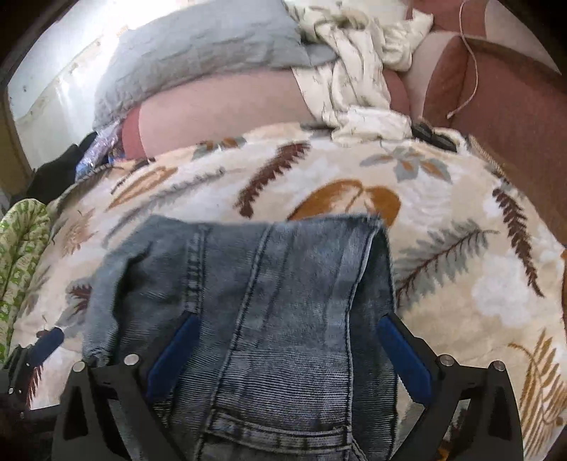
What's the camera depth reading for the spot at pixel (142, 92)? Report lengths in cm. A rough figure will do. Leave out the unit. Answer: 35
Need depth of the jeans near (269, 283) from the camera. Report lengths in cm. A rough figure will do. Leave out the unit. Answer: 12
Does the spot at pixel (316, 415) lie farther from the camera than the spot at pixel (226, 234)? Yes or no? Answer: no
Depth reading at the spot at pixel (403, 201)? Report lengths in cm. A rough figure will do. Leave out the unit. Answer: 24
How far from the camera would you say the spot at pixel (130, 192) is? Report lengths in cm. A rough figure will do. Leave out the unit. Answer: 36
